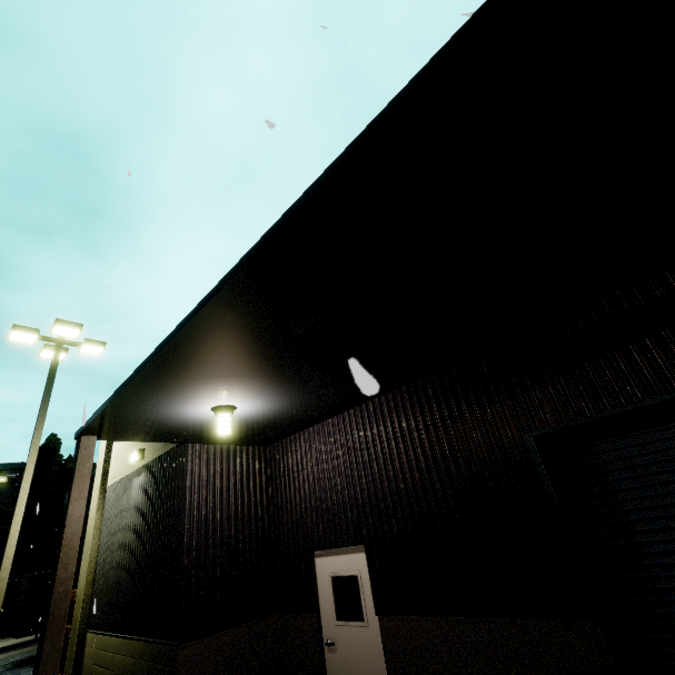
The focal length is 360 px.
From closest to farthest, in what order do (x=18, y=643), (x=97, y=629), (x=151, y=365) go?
(x=151, y=365) < (x=97, y=629) < (x=18, y=643)

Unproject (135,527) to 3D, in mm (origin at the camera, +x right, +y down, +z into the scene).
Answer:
(-4845, 4562, 8543)

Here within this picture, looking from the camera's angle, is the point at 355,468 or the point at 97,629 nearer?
the point at 355,468

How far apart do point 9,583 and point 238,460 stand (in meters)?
25.7

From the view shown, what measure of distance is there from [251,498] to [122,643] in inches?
152

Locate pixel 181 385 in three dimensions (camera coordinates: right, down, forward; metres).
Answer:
(-2.16, 0.67, 4.96)

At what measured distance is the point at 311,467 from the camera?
7.60m

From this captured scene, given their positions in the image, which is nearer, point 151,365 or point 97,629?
point 151,365

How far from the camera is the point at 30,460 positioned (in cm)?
983

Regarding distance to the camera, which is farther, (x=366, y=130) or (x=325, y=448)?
(x=325, y=448)

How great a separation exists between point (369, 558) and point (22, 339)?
12.1 metres

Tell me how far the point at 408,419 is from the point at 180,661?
218 inches

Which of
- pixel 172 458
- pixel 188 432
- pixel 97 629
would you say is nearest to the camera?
pixel 188 432

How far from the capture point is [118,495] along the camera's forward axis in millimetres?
9928

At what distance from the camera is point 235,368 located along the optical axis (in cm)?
475

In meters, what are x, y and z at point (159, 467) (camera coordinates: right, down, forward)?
(-4.16, 3.05, 8.35)

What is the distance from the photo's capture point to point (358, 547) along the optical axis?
6393 millimetres

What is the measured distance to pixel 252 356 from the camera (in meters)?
4.52

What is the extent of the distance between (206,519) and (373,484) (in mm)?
3531

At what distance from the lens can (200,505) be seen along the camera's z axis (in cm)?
722

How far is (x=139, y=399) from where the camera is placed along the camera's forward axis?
5.17m

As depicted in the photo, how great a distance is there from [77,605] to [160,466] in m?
5.26

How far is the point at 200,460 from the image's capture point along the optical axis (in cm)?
762
